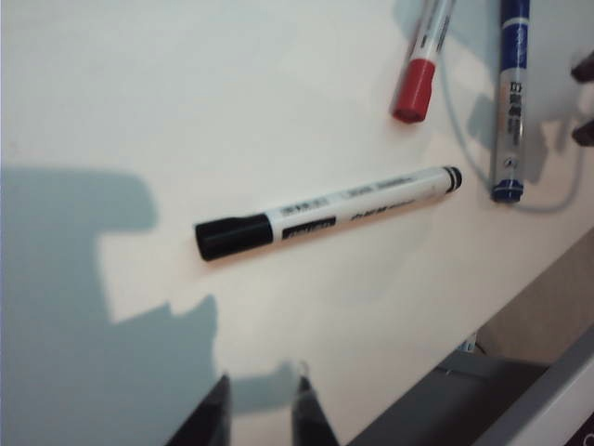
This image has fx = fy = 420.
Question: Let's figure out how wide the black-capped marker is.
Answer: 1.5 centimeters

Question: Camera distance of the black-capped marker?
Answer: 19.5 centimeters

